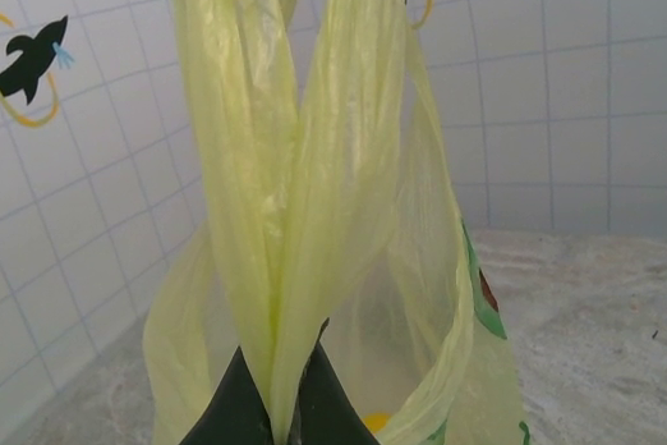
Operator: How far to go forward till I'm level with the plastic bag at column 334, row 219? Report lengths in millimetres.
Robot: 6 millimetres.
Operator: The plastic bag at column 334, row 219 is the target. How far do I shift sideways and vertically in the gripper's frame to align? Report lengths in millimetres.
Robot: Right by 10 millimetres, then up by 23 millimetres.
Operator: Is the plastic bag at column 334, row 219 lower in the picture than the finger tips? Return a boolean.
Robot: False.
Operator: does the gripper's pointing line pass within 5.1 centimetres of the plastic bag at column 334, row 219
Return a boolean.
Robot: True
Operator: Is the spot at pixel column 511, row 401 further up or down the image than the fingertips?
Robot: Down.
